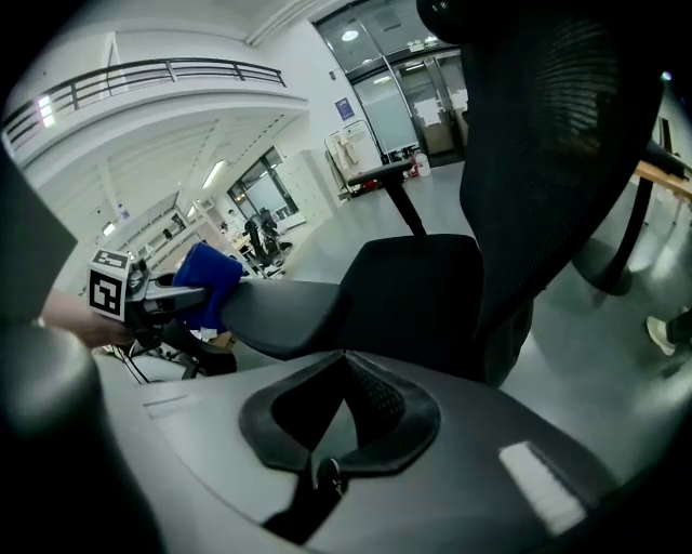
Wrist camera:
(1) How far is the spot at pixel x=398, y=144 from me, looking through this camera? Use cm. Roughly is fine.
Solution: 297 cm
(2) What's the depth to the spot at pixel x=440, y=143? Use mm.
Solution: 2627 mm
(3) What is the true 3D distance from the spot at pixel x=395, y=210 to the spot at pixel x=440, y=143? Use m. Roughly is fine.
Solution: 2.28 m
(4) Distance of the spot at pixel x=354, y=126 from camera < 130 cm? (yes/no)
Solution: no
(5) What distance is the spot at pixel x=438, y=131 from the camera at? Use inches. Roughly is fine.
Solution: 98 in
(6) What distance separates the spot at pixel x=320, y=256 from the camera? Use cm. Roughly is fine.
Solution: 218 cm
